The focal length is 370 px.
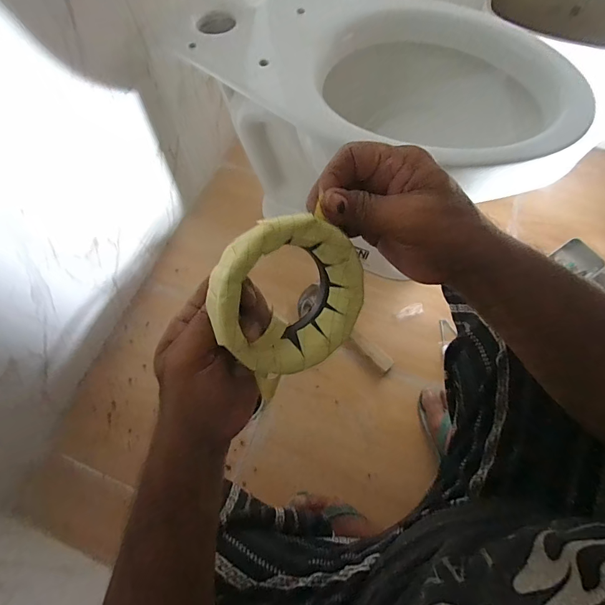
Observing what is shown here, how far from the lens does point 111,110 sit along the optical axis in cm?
64.1

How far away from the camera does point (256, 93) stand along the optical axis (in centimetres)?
53.9

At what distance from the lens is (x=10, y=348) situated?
0.601 meters

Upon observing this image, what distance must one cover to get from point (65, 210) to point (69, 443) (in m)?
0.460

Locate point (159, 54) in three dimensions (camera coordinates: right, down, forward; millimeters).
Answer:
(-269, -468, 692)

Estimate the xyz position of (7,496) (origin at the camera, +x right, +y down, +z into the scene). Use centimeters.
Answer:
(-53.0, 34.9, 65.9)

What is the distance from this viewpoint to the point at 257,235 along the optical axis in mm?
235

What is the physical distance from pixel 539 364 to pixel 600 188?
87.8 cm

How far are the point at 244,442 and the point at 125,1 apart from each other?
2.614 ft

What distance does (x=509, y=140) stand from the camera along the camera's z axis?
0.584m

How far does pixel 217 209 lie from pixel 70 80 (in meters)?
0.481

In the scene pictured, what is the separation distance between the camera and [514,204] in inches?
36.06

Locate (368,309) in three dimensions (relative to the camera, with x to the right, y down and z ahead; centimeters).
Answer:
(14.7, 1.5, 81.9)

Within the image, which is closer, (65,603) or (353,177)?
(353,177)

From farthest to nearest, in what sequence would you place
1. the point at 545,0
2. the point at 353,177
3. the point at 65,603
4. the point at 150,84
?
the point at 545,0 > the point at 150,84 > the point at 65,603 > the point at 353,177

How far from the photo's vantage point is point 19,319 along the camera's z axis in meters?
0.599

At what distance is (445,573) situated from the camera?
27.8 cm

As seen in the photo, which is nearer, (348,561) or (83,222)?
(348,561)

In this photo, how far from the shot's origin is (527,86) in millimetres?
546

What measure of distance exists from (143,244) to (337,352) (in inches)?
20.03

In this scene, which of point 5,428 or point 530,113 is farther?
point 5,428

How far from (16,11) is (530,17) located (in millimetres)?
994

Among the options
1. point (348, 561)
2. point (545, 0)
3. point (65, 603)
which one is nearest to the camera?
point (348, 561)
